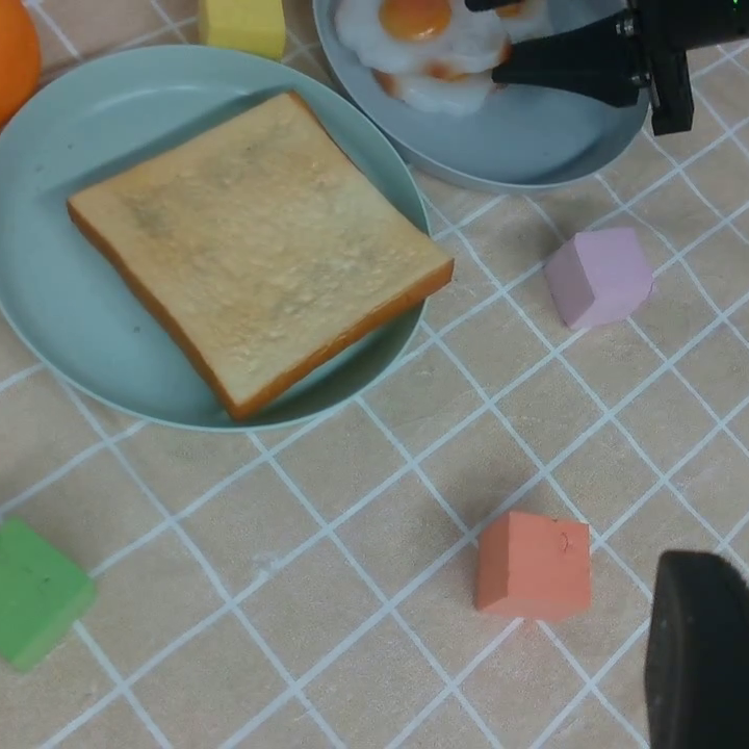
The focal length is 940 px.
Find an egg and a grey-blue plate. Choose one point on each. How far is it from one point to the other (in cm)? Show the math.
Egg: at (436, 40), depth: about 48.1 cm
Grey-blue plate: at (546, 136), depth: about 51.2 cm
Gap in the image plane: about 7.3 cm
Depth gap = 51.2 - 48.1 = 3.1 cm
Distance = sqrt(gap in the image plane^2 + depth gap^2) = sqrt(7.3^2 + 3.1^2) = 7.9 cm
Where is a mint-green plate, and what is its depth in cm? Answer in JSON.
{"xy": [145, 97], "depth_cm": 43.3}
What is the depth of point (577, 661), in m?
0.397
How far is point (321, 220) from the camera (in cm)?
41.0
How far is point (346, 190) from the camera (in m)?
0.419
